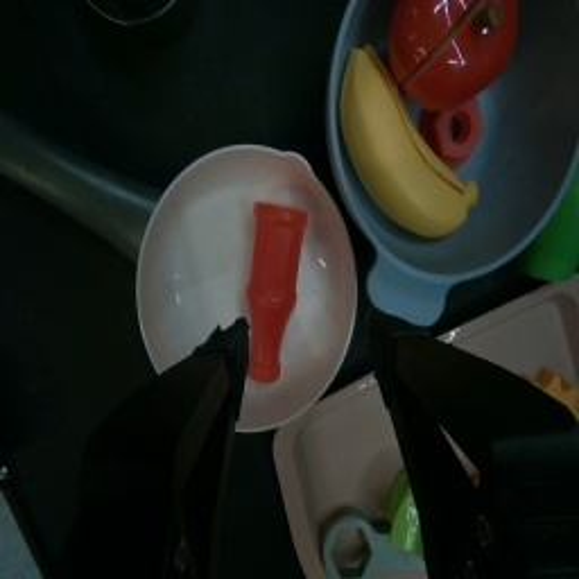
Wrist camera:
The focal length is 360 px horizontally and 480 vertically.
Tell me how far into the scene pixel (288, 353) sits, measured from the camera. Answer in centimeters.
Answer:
approx. 22.0 centimeters
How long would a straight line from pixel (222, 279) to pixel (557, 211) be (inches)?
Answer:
approx. 7.3 inches
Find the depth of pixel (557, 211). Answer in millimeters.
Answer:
approx. 184 millimeters
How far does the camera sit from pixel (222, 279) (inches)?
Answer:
approx. 8.4 inches
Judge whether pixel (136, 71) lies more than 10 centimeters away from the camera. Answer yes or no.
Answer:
yes
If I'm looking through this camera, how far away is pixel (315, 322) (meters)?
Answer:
approx. 0.220 meters
